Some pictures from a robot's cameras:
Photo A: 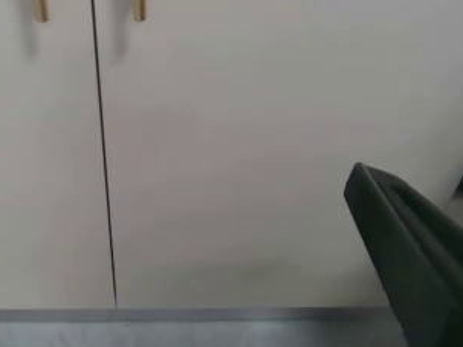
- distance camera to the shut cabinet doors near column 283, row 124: 21.7 inches
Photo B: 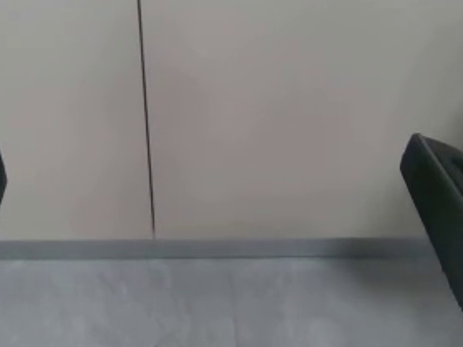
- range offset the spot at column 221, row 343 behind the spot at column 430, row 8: 9.8 inches
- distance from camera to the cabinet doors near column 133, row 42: 23.4 inches
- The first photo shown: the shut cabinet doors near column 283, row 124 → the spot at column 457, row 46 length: 6.7 inches
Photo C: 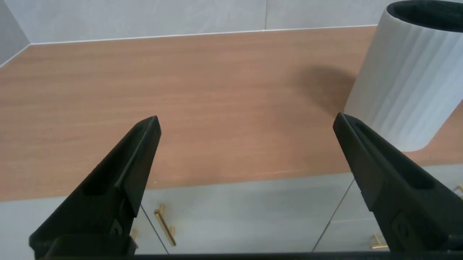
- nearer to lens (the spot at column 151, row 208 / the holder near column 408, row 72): the holder near column 408, row 72
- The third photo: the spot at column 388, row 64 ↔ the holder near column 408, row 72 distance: 1.2 inches
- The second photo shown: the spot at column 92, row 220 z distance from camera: 31.3 inches
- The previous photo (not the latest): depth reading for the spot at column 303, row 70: 25.6 inches
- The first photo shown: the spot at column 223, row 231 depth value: 25.8 inches
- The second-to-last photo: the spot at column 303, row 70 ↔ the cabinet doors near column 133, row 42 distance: 7.9 inches
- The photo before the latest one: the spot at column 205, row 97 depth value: 26.0 inches
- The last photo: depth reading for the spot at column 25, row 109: 19.8 inches
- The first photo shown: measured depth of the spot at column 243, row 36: 18.6 inches
